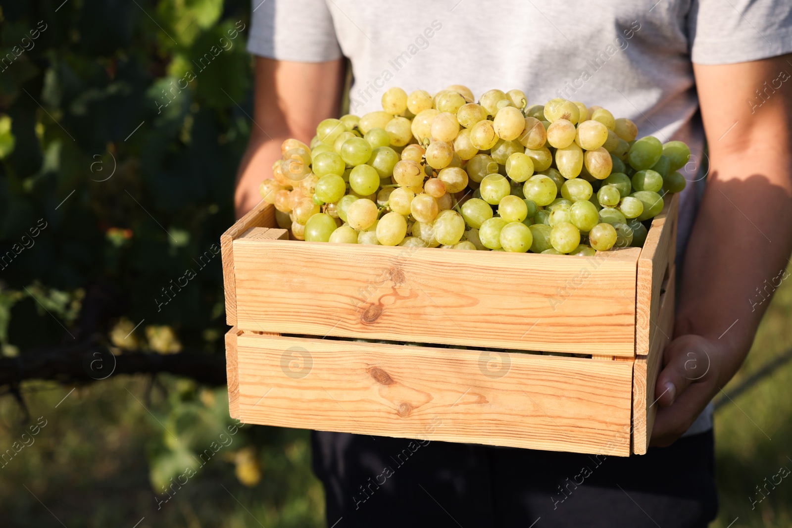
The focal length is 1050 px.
How much further from the lens than the wooden slat at 439,295 is the spot at 699,302 in cm? No need to be exact. Return JSON. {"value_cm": 18}
When you look at this picture and think about how far things are from the camera, which would you say is nearer, the spot at 640,420 or the spot at 404,448? Return JSON. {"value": "spot at 640,420"}
distance from camera to the wooden crate in cm? No need to be exact. Return JSON. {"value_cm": 90}
Along the viewing direction, how far away is the spot at 494,413 in cm? No need to be exact. Return JSON. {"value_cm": 91}
